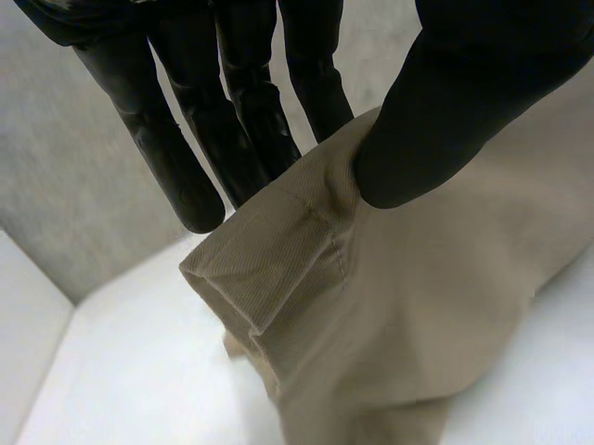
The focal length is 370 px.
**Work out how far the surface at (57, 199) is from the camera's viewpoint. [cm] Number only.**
68.6

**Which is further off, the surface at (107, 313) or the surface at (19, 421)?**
surface at (107, 313)

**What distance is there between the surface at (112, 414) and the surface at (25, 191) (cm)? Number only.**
48.7

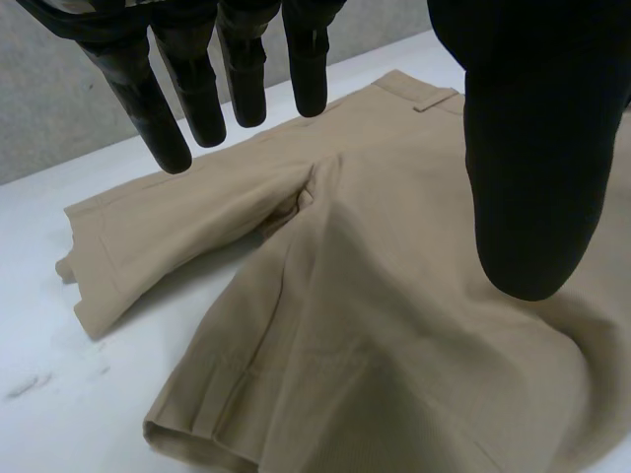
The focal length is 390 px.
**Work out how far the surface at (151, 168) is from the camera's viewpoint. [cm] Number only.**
59.3

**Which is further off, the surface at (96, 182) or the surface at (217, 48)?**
surface at (217, 48)

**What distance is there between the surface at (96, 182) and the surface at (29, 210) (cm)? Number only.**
9.3

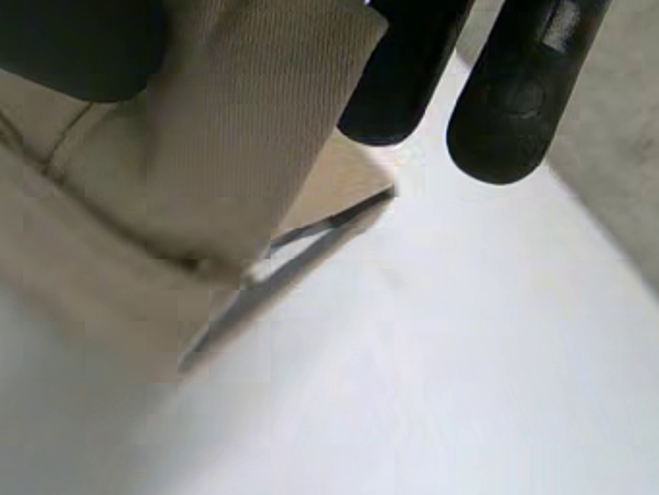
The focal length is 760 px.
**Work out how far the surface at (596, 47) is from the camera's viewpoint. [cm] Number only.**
66.4

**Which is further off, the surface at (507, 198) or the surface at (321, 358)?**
surface at (507, 198)

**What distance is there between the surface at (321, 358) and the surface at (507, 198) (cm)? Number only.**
31.2

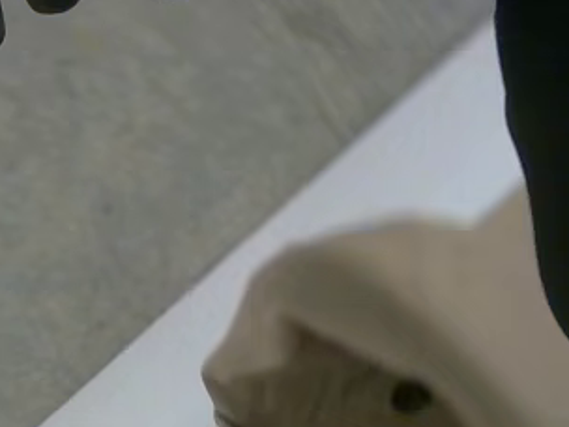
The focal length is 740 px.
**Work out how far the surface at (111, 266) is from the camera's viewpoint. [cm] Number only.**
60.3

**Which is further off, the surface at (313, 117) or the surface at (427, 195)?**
surface at (313, 117)

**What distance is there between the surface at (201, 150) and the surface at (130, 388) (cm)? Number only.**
20.7

